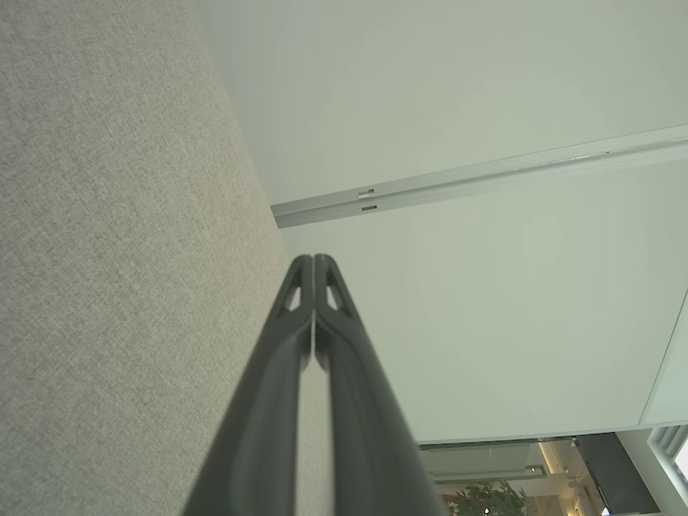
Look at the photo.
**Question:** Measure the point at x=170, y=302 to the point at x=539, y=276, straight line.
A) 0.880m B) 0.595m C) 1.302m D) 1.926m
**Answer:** A

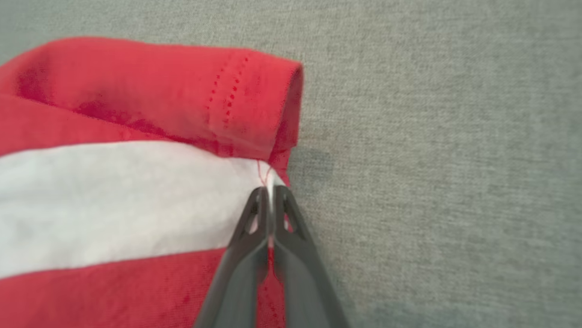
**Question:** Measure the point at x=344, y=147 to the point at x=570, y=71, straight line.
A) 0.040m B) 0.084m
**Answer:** B

